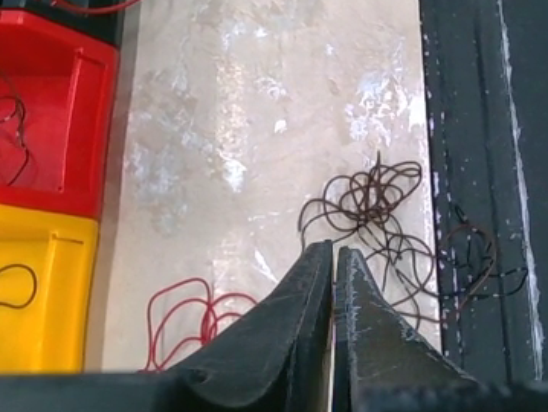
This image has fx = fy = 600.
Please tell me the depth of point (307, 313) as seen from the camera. about 4.0 inches
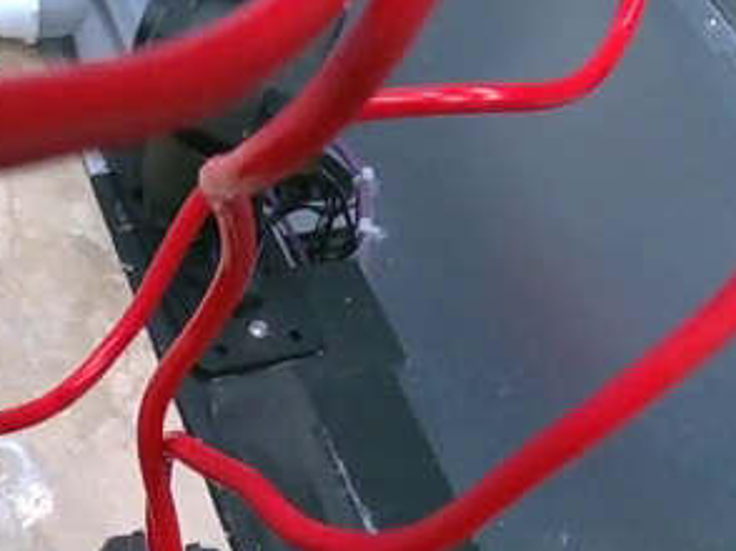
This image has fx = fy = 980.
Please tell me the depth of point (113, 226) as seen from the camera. about 19.2 inches
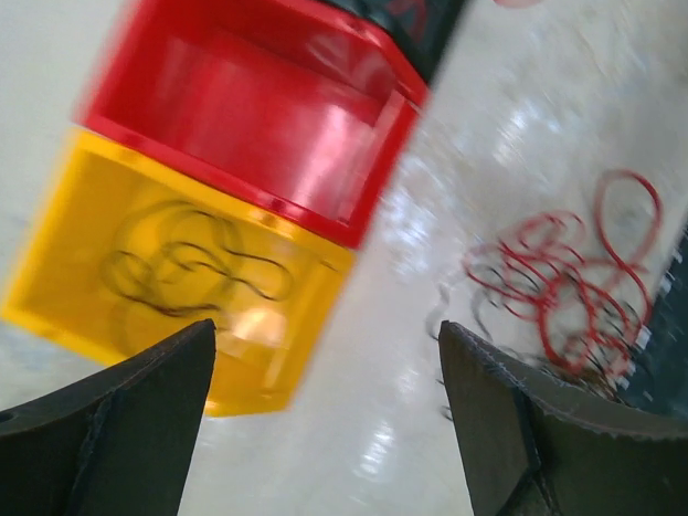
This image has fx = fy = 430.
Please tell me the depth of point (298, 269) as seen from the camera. about 12.7 inches
